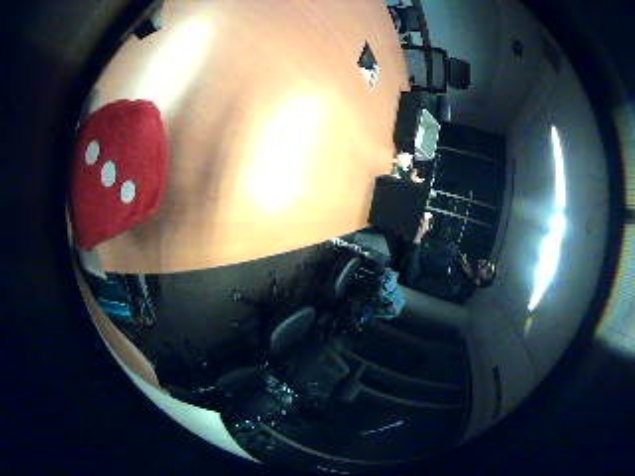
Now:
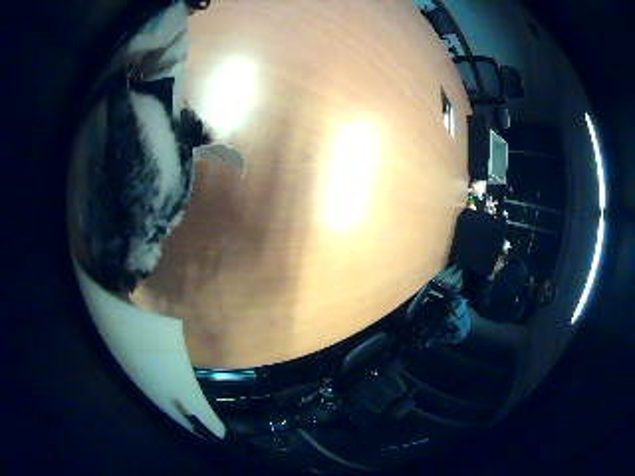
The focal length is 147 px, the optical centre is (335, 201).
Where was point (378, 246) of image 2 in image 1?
[235, 127]
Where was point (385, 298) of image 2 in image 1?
[262, 223]
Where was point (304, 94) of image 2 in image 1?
out of view
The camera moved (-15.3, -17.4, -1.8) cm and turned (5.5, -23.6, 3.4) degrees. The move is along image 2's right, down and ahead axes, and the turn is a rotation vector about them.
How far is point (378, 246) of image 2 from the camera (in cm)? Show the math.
Match in image 1: (235, 127)
Lens distortion: too large to triangulate
Depth by eye ≈ 26.3 cm
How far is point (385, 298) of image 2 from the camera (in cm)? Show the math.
Match in image 1: (262, 223)
Lens distortion: too large to triangulate
Depth by eye ≈ 32.9 cm
